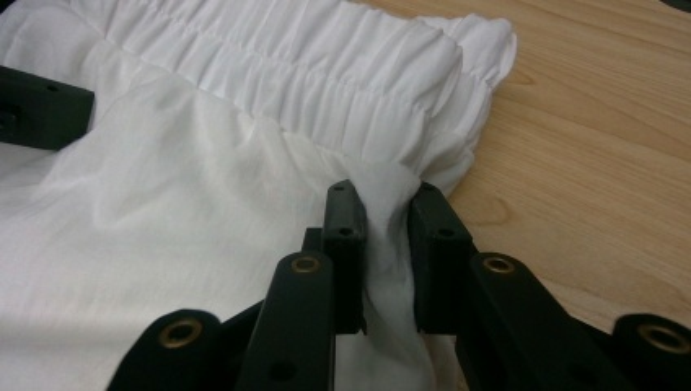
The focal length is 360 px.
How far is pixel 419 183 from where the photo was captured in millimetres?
96

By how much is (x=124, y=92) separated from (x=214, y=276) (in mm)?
99

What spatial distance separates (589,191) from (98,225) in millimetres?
156

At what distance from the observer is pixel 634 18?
162 millimetres

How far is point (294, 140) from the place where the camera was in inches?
4.77

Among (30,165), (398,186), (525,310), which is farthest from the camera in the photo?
(30,165)

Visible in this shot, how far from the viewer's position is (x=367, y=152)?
0.106 m

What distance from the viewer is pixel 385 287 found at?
0.084 m

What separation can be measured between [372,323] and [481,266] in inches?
1.13

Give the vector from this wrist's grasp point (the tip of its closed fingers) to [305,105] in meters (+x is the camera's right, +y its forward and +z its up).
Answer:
(-0.023, 0.012, 0.038)

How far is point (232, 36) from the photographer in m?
0.145

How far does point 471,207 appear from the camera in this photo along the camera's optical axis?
0.383 feet

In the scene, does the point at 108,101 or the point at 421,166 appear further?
the point at 108,101

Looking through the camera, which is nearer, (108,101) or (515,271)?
(515,271)

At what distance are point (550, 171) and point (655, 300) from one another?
1.85 inches

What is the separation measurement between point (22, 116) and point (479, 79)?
0.538 ft

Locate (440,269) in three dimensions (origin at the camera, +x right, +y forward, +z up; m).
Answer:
(0.020, 0.073, -0.015)

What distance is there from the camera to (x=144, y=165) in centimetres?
11.9

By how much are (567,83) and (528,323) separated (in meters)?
0.127

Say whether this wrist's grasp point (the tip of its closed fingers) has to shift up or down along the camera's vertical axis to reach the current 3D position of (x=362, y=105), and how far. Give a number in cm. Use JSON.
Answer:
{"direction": "up", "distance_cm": 3.5}

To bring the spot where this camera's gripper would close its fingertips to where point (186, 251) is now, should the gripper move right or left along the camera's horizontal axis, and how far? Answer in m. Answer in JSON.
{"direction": "left", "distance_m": 0.053}

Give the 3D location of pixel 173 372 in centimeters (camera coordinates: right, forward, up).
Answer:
(-2.5, 5.1, -2.5)

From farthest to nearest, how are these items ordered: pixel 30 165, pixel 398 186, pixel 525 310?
pixel 30 165
pixel 398 186
pixel 525 310

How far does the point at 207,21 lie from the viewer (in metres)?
0.152

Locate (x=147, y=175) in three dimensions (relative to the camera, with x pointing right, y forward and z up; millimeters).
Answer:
(-65, 116, 7)

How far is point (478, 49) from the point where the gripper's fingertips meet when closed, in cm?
6.5

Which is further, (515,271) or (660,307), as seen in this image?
(660,307)
